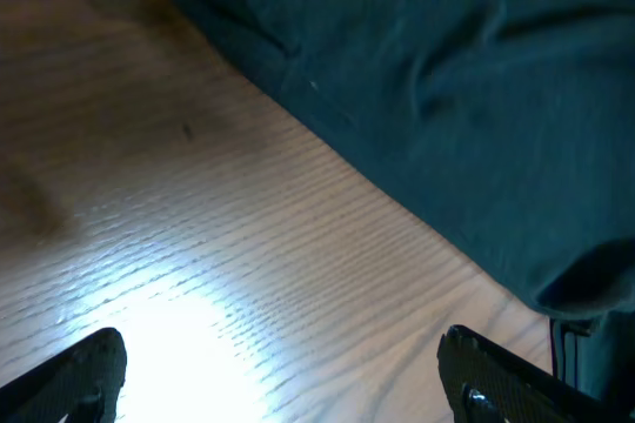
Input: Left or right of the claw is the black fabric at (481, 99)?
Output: right
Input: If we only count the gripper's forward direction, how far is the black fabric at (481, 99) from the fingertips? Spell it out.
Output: fourteen centimetres
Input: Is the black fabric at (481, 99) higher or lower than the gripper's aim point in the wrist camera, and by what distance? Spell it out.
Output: four centimetres up
